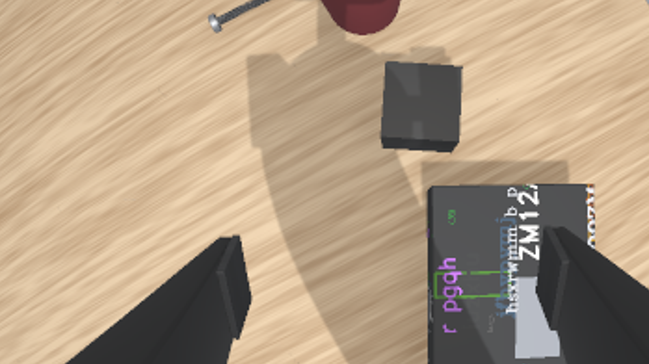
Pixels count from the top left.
Before approaching the box at pixel (497, 296), how far must I move horizontally and vertically to be lined up?
Answer:
69 mm right / 132 mm down
What translation, sideways and vertical only, points the jaws at the bolt at pixel (238, 12)?
Answer:
111 mm left / 19 mm up
Could you estimate how far the cube at pixel (421, 106) is from the fingertips of the gripper?
Answer:
235 mm
Left or right: which way must the jaws travel to line up with pixel (463, 238)?
Answer:
Right
Would moving the gripper 180 mm in its pointing direction leave it still before the bolt at pixel (238, 12)?
Answer:
Yes
How far must you still advance to be level with the box at pixel (497, 296)?
Answer:
165 mm
What's the distance between the gripper's fingertips and pixel (224, 233)?
Answer:
296 mm
